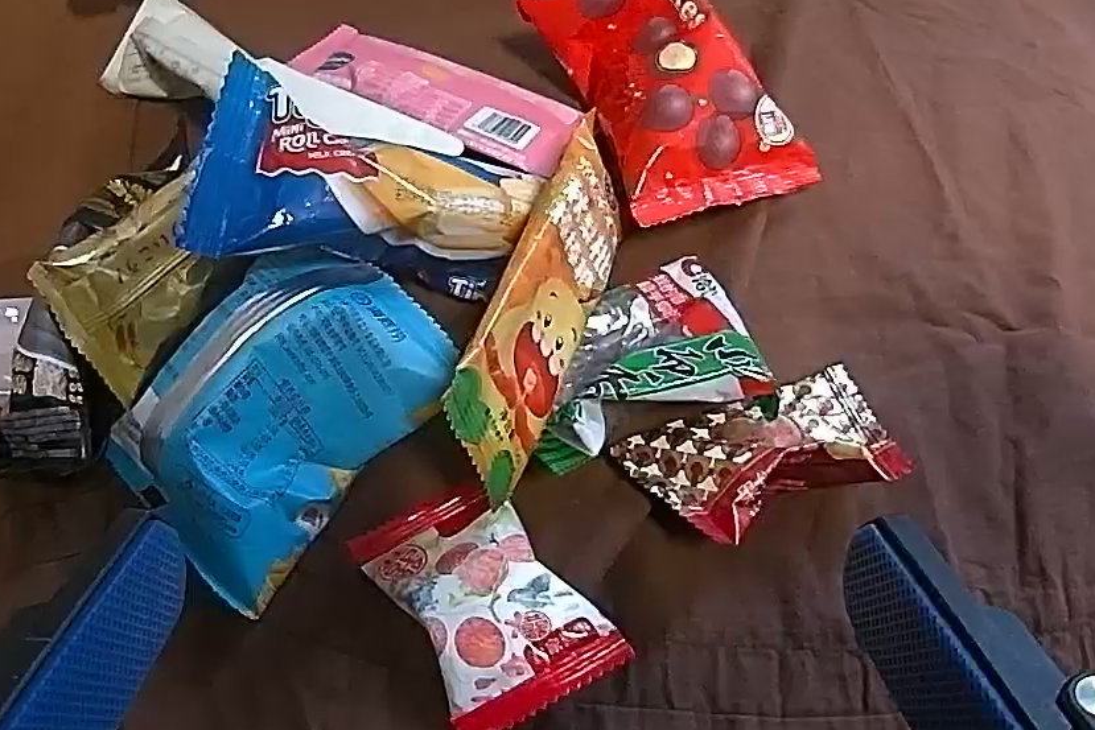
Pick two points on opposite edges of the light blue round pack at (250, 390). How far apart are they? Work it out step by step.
True size ≈ 6.9 cm
Opposite edges: (187, 335), (352, 480)
Size in pixels = √((352 − 187)² + (480 − 335)²) = 220 px
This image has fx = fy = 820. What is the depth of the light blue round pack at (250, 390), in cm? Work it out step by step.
Distance = focal length × true size / size in pixels = 820 × 6.9 / 220 = 25.7 cm
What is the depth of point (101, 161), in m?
0.354
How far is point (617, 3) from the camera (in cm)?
33.6
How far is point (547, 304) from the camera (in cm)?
25.3
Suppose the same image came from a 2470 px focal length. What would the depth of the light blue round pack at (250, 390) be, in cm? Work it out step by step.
Distance = focal length × true size / size in pixels = 2470 × 6.9 / 220 = 77.5 cm
